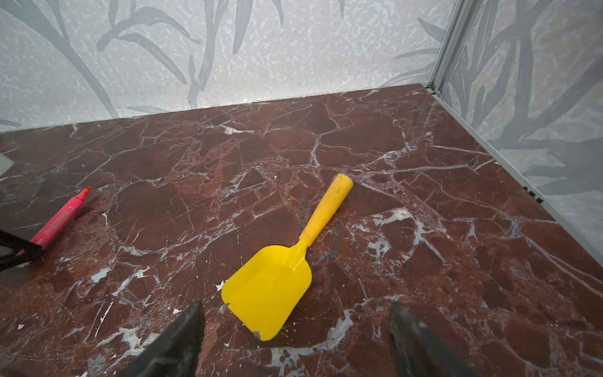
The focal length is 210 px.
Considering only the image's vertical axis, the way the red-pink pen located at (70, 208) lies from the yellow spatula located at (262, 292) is up.
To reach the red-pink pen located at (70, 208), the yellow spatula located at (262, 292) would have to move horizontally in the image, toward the left.
